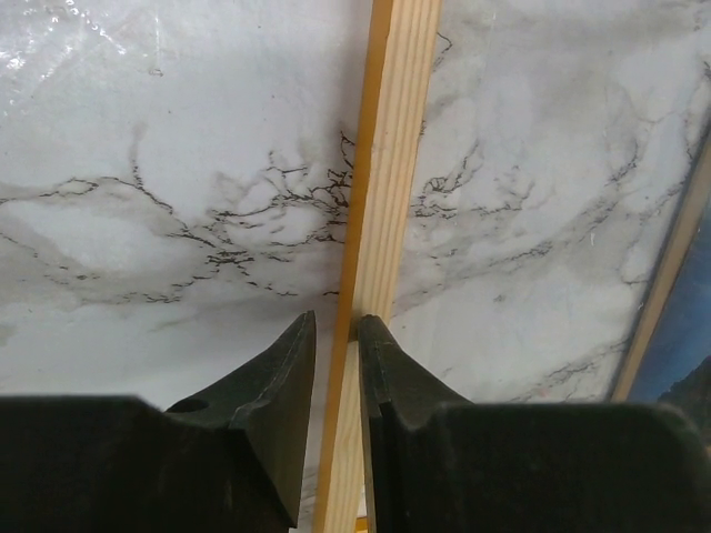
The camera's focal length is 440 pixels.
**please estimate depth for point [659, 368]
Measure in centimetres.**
23.8 cm

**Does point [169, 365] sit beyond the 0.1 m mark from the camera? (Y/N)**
Y

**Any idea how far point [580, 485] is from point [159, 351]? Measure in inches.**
6.0 in

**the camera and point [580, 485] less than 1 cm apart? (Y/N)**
N

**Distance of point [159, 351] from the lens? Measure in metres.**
0.155 m

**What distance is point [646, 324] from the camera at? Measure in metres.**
0.222 m

